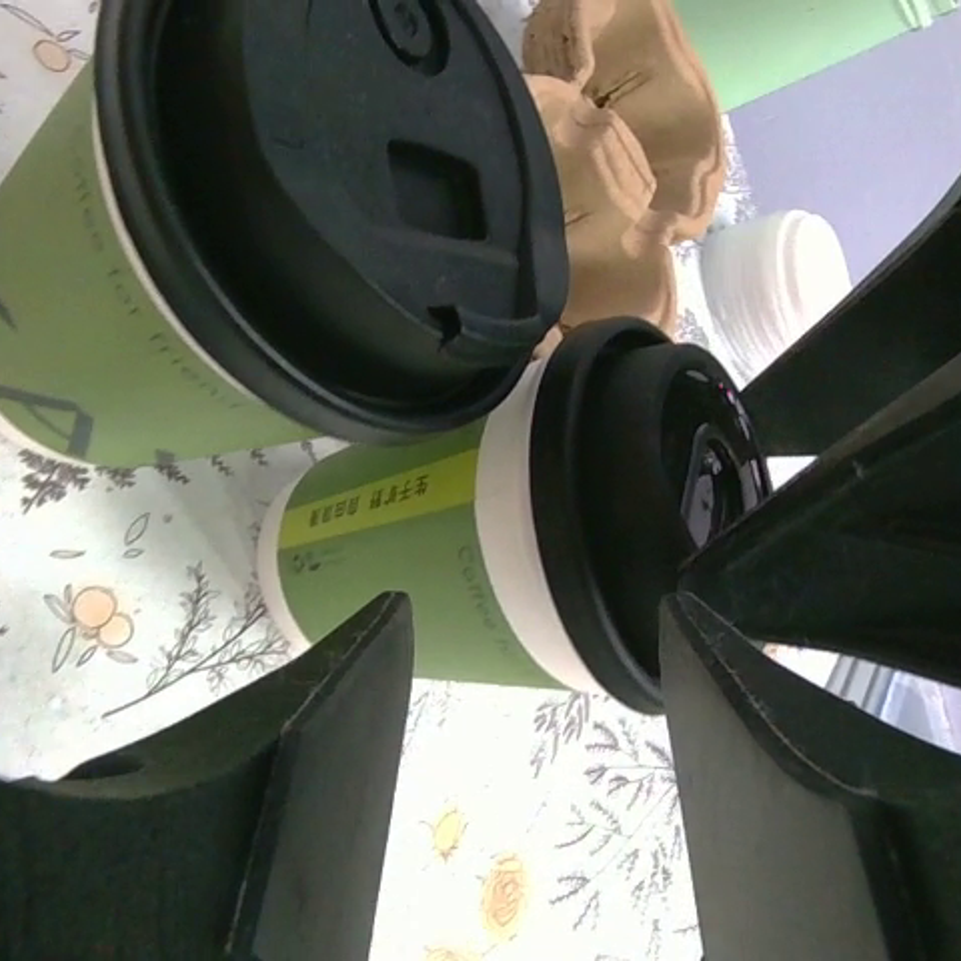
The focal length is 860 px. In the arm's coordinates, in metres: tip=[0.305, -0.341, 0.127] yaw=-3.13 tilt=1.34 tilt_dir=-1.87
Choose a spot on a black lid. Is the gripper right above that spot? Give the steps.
Black lid: pixel (331, 155)
Going straight down, the gripper lands at: (174, 650)
Error right in the image ≈ -0.057 m (measured in the arm's xy plane; from this camera angle, the point appears right of the landing spot)
Error up in the image ≈ 0.052 m
Image right, in the arm's axes = (cos(yaw), sin(yaw)) = (cos(-3.13), sin(-3.13)) = (-1.000, -0.012)
Image up, in the arm's axes = (-sin(yaw), cos(yaw)) = (0.012, -1.000)
Move = error right × image right + error up × image up = -0.057 × (-1.000, -0.012) + 0.052 × (0.012, -1.000) = (0.058, -0.051) m
Target = tip + move = (0.305, -0.341) + (0.058, -0.051) = (0.363, -0.392) m
Distance to move = √(0.058² + (-0.051)²) = 0.077 m
Lined up (within 0.02 m)? 0.077 ≥ 0.02, so no
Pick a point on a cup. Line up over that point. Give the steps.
Cup: pixel (531, 519)
Going straight down, the gripper lands at: (174, 650)
Error right in the image ≈ 0.007 m
Error up in the image ≈ 0.017 m
Image right, in the arm's axes = (cos(yaw), sin(yaw)) = (cos(-3.13), sin(-3.13)) = (-1.000, -0.012)
Image up, in the arm's axes = (-sin(yaw), cos(yaw)) = (0.012, -1.000)
Move = error right × image right + error up × image up = 0.007 × (-1.000, -0.012) + 0.017 × (0.012, -1.000) = (-0.007, -0.017) m
Target = tip + move = (0.305, -0.341) + (-0.007, -0.017) = (0.298, -0.358) m
Distance to move = √((-0.007)² + (-0.017)²) = 0.018 m
Lined up before the move (within 0.02 m)? 0.018 < 0.02, so yes
